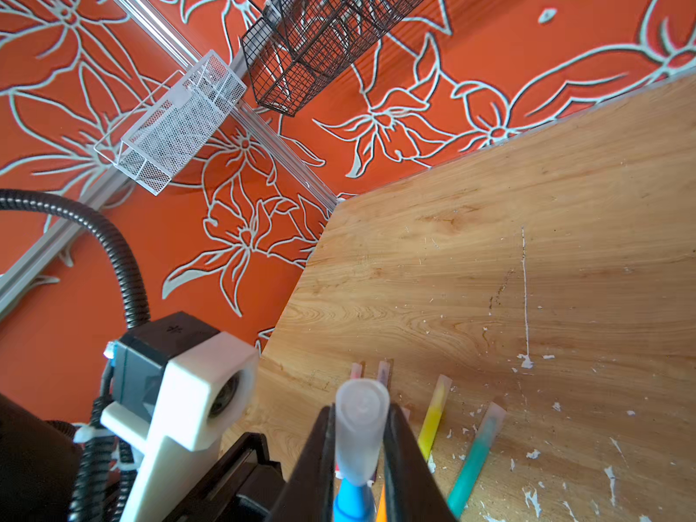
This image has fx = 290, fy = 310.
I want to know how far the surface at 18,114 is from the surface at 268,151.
45.0 centimetres
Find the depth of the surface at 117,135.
59.6 centimetres
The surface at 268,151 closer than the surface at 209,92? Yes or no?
No
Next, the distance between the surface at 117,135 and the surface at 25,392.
44.3 centimetres
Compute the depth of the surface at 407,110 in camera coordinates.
57.8 centimetres
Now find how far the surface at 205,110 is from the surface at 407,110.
39.1 centimetres
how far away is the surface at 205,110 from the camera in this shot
56.2 centimetres
